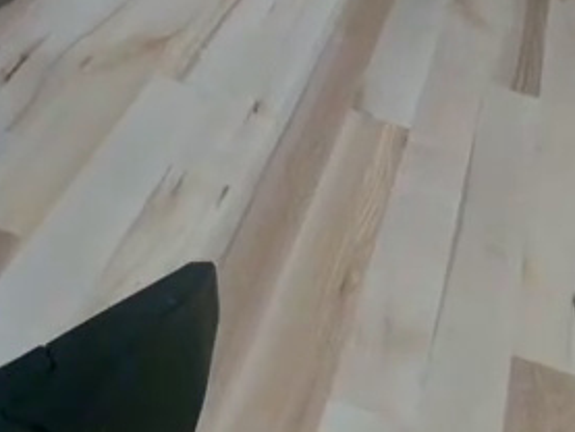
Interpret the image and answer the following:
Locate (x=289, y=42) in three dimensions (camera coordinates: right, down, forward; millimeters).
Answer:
(2, -135, 516)

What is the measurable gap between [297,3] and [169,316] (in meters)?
0.501

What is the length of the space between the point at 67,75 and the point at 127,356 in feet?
1.383

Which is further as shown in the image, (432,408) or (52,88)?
(52,88)

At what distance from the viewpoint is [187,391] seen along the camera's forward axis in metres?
0.093

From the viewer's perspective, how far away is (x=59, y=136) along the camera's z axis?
42.7 centimetres

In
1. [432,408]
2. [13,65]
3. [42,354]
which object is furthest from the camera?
[13,65]

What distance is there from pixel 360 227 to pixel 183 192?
0.109 metres

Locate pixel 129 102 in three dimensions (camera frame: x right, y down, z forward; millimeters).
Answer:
(-103, -76, 452)

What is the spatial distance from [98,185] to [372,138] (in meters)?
0.181

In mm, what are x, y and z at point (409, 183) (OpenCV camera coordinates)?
(81, -21, 438)

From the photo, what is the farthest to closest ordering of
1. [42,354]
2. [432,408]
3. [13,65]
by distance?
[13,65] → [432,408] → [42,354]

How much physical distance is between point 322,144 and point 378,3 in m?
0.186

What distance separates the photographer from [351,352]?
0.359 meters

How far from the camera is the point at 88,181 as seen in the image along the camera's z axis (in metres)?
0.407

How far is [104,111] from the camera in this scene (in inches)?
17.48

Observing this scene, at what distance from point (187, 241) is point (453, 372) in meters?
0.163

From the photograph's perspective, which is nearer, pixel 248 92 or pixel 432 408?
pixel 432 408

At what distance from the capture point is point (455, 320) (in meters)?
0.377

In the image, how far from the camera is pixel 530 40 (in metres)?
0.562

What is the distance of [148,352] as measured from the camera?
7.9cm

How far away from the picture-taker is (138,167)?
419mm

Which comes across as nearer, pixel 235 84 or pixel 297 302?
pixel 297 302
